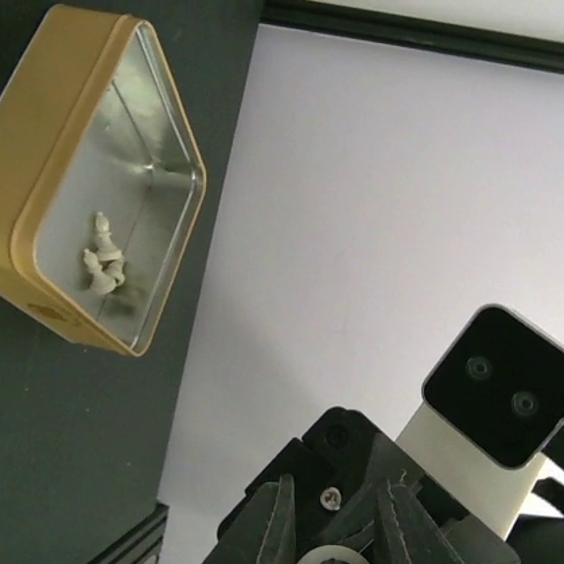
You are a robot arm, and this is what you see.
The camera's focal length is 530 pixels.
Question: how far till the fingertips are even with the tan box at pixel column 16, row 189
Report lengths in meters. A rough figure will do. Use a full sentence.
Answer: Depth-wise, along the approach, the tan box at pixel column 16, row 189 lies in front of the fingers by 0.20 m.

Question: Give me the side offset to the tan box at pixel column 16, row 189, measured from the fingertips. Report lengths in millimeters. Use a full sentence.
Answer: Lining my fingers up with the tan box at pixel column 16, row 189 takes a sideways move of 169 mm left.

